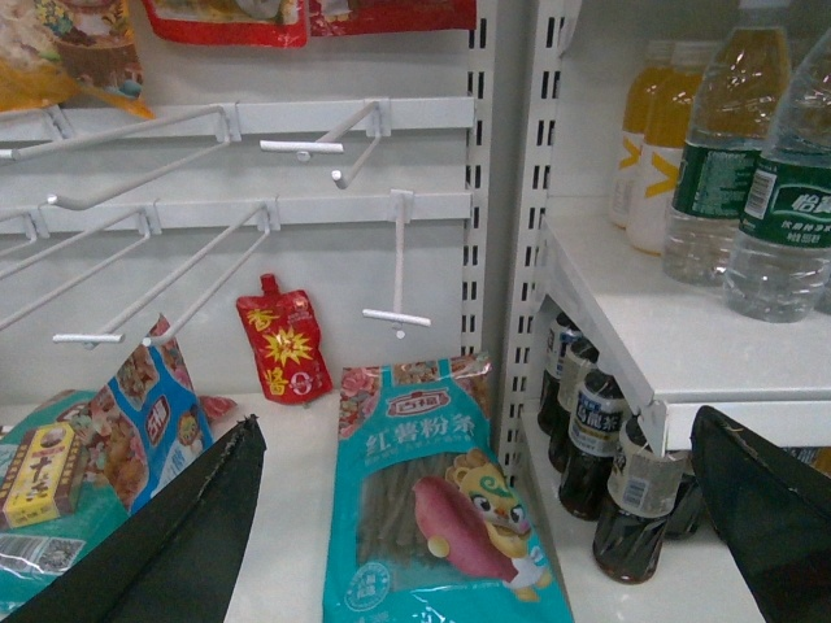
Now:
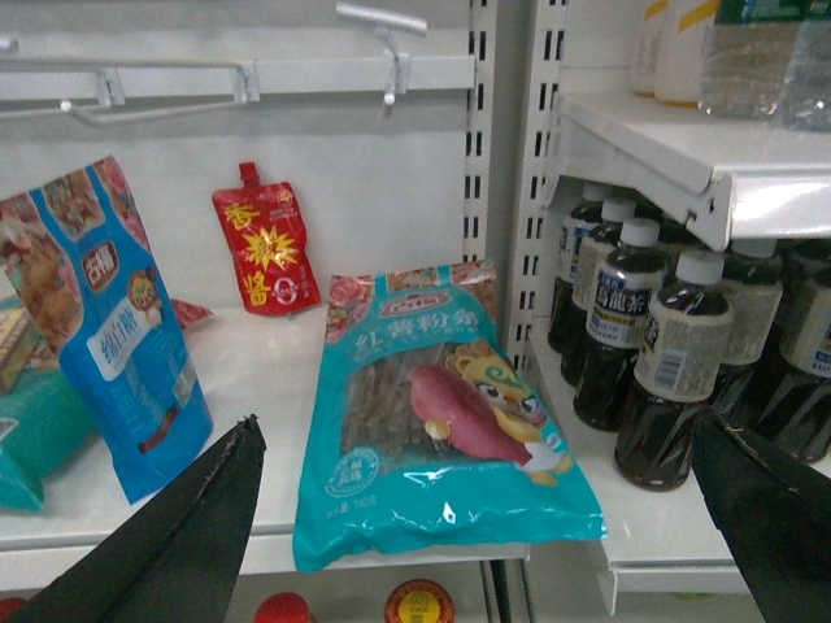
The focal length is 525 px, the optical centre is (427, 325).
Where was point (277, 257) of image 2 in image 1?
[294, 354]
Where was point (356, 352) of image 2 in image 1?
[367, 454]
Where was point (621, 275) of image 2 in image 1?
[597, 399]
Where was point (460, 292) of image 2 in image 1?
[458, 391]
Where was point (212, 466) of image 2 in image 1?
on the gripper
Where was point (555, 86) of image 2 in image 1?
[542, 210]
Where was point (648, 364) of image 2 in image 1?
[618, 483]
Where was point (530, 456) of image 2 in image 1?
[516, 572]
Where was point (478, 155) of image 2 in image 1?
[474, 264]
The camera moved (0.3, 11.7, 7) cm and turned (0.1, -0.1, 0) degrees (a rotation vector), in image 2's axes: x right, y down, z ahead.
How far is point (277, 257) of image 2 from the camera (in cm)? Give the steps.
Same point in image 1: (294, 354)
Lens distortion: small
Without the rotation = (294, 354) rotated by (-0.1, 0.1, 0) degrees = (295, 355)
Shift in y = 355 - 257 = 98 px
Pixels from centre = 355 - 325 = 30 px
Depth = (focal length * move down - pixels from centre * move ahead) / shift = (525 * 11.7 - 30 * 7) / 98 = (6142.5 - 210) / 98 = 5932.5 / 98 = 60.5 cm
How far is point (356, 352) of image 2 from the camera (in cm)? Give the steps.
Same point in image 1: (367, 454)
Lens distortion: small
Without the rotation = (367, 454) rotated by (-0.1, 0.1, 0) degrees = (368, 455)
Shift in y = 455 - 352 = 103 px
Pixels from centre = 455 - 325 = 130 px
Depth = (focal length * move down - pixels from centre * move ahead) / shift = (525 * 11.7 - 130 * 7) / 103 = (6142.5 - 910) / 103 = 5232.5 / 103 = 50.8 cm
